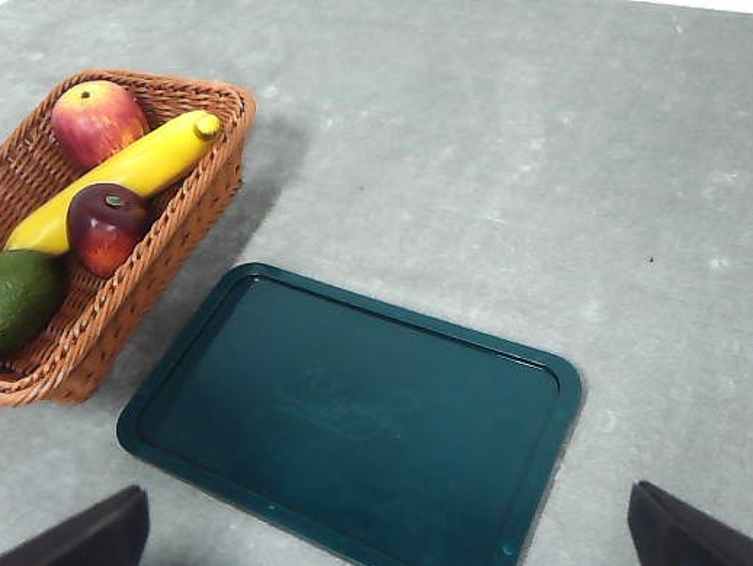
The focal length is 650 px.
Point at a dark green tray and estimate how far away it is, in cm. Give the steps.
Location: (348, 429)
Edge pixels: (298, 536), (407, 310)
Size in the image = sqrt((407 - 298)^2 + (536 - 310)^2) = 251 px
True size: about 16.2 cm
Distance from the camera = focal length * true size / size in the image = 650 * 16.2 / 251 = 42.0 cm
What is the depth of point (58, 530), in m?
0.102
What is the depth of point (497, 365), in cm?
41.1
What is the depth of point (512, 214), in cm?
48.4
